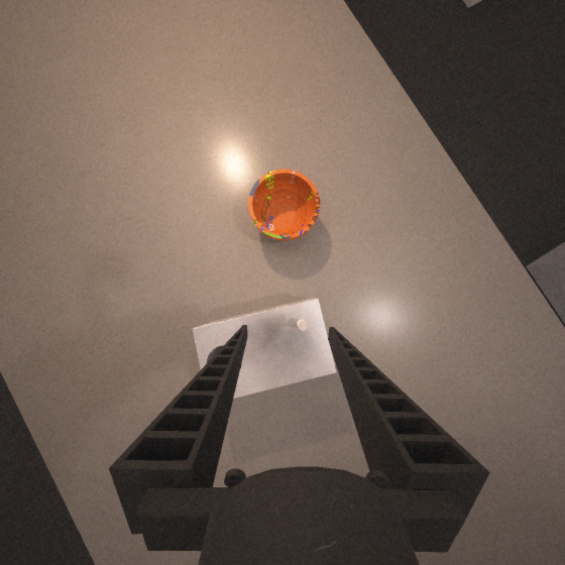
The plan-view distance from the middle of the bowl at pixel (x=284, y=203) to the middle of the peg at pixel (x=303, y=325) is 136 mm.
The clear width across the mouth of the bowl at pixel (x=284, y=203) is 74 mm.
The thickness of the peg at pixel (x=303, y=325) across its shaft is 9 mm.
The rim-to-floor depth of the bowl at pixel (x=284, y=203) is 35 mm.
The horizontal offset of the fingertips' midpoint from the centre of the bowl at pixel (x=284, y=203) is 134 mm.
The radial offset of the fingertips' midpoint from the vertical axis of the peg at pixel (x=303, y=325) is 16 mm.
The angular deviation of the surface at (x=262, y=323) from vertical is 90 deg.
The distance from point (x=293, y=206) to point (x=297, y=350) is 182 mm.
